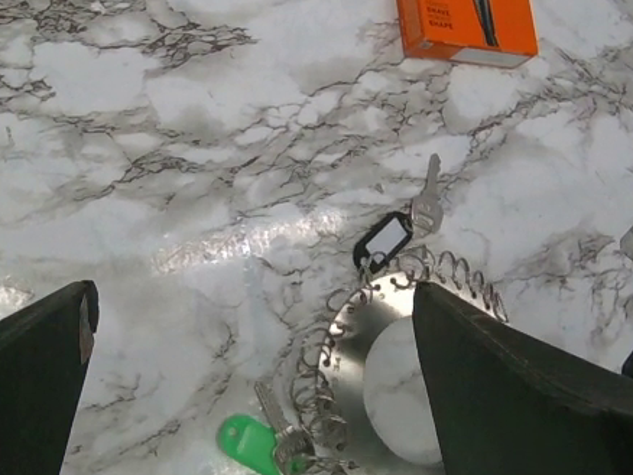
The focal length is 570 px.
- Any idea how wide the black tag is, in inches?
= 0.9
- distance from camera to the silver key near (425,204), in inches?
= 14.4
